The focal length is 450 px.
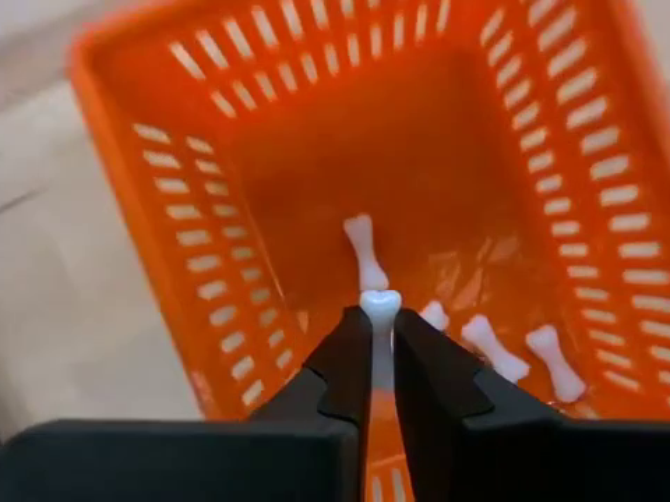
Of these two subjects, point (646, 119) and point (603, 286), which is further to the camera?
point (603, 286)

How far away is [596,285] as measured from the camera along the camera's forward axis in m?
0.12

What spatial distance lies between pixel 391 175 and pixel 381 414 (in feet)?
0.26

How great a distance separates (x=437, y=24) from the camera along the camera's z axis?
0.435 ft

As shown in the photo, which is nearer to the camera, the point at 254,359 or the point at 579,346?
the point at 254,359

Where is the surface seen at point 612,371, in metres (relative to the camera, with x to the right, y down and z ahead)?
(0.082, 0.036, 0.131)

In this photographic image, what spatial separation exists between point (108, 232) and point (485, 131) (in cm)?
12.9

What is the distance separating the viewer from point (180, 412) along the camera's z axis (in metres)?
0.15

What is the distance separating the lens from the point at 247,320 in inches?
4.86

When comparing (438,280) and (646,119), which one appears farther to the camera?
(438,280)

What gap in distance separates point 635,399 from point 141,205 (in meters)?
0.14

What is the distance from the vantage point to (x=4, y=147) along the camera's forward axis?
0.15 m

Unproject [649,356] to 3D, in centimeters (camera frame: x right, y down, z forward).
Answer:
(8.1, 2.7, 11.3)

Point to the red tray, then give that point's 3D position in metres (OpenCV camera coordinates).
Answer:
(242, 181), at (-0.030, -0.022, 0.146)

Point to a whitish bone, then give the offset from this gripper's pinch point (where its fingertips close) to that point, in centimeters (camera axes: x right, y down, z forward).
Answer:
(378, 310), offset (-0.2, -0.7, -0.8)

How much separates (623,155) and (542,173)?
0.03 meters

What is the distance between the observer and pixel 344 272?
0.15 m

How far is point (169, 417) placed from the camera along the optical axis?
15.4cm

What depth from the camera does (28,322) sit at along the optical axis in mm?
155
